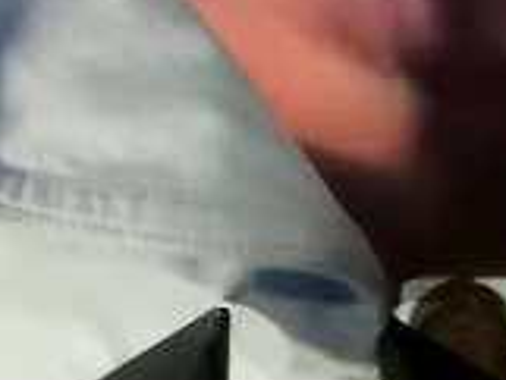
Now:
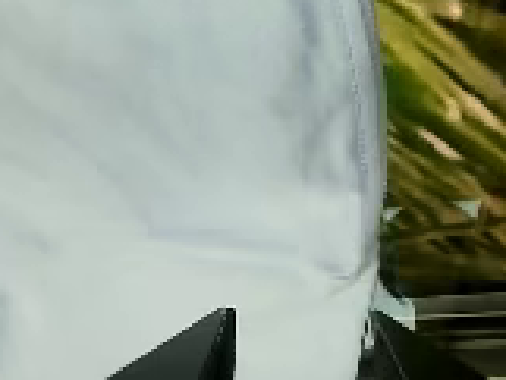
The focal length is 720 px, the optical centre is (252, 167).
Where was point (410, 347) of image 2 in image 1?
on the gripper
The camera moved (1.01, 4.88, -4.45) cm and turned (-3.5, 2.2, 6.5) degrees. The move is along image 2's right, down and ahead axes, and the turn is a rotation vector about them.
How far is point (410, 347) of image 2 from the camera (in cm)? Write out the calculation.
Same point in image 1: it moves with the camera, so can't triangulate
Depth: about 16.2 cm
